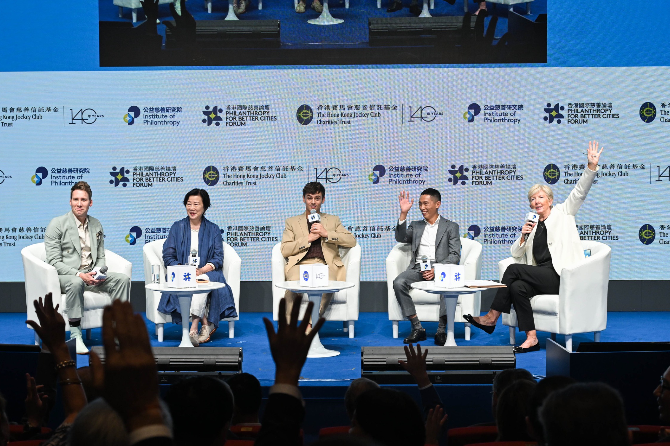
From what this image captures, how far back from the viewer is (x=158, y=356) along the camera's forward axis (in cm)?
363

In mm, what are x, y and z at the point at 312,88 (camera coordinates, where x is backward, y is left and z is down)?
(-6976, 219, -1327)

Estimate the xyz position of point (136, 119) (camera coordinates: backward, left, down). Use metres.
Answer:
(-6.97, 1.96, -1.02)

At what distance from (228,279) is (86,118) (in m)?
2.31

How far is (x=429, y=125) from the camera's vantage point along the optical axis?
22.9ft

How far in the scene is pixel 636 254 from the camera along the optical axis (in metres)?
7.08

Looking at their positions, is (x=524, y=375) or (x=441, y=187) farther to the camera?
(x=441, y=187)

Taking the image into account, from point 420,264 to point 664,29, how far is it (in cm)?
349

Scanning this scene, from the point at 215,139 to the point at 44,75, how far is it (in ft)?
5.93

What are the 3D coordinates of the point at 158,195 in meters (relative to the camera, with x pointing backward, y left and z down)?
(-7.02, 1.75, -0.27)

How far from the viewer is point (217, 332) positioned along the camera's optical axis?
6368mm

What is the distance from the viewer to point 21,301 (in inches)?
283

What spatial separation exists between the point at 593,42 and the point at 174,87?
416cm

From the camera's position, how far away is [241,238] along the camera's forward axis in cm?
706

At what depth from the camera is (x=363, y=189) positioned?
7027 mm

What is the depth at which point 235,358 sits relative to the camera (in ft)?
11.8

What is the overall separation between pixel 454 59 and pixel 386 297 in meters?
2.46

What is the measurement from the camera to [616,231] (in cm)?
705

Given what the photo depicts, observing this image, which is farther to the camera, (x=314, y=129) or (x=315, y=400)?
(x=314, y=129)

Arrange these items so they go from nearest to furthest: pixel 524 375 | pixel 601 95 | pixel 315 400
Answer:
pixel 524 375 < pixel 315 400 < pixel 601 95

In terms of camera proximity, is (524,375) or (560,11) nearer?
(524,375)

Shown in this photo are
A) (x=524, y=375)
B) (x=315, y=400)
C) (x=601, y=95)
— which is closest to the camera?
(x=524, y=375)

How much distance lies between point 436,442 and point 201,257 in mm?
4109
